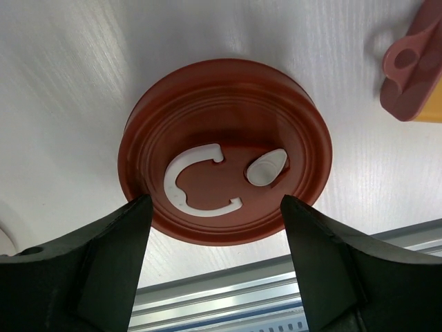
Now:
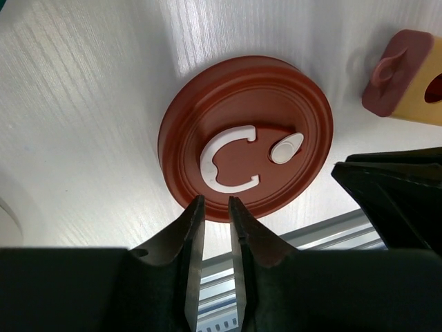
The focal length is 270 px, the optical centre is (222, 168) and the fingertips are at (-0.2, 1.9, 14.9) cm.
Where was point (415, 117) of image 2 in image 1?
out of view
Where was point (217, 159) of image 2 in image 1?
[181, 182]
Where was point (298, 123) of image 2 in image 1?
[280, 136]
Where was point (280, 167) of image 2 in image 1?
[263, 189]
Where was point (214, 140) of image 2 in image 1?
[173, 162]
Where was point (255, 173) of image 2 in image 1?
[233, 196]
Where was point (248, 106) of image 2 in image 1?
[208, 121]
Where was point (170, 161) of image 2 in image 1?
[131, 185]
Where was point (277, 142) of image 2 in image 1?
[252, 162]
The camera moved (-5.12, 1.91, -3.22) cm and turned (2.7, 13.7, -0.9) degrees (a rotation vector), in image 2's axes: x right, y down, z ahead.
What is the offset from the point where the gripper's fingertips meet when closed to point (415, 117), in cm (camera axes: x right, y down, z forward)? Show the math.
In image 1: out of view, so can't triangulate
Depth ≈ 17.8 cm
Right of the camera ≈ 12.9 cm
Down from the camera ≈ -3.4 cm
Offset = (right, down, depth) - fingertips = (12.9, -3.4, 17.8) - (-0.2, 1.9, 14.9) = (13.1, -5.3, 2.9) cm
Would closing now pinch that exact spot? no
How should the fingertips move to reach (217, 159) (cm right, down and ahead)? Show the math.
In image 1: (181, 182)
Lens distortion: small
Without the rotation = (181, 182) rotated by (-2.7, -13.7, 0.9) degrees = (110, 195)
Disparity in x = 110 - 217 = -107 px
Pixels from centre = 110 - 222 = -112 px
Depth = (focal length · move right - pixels from centre · move ahead) / disparity = (270 · (-5.12) - (-112) · (-3.22)) / (-107) = (-1382.4 - 360.64) / (-107) = -1743.04 / (-107) = 16.3 cm
Right of the camera = (x - centre x) · depth / focal length = (217 - 222) · 16.3 / 270 = -0.3 cm
Down from the camera = (y - centre y) · depth / focal length = (159 - 168) · 16.3 / 270 = -0.5 cm
Offset = (right, down, depth) - fingertips = (-0.3, -0.5, 16.3) - (-0.2, 1.9, 14.9) = (-0.1, -2.4, 1.4) cm
Would closing now pinch that exact spot? no
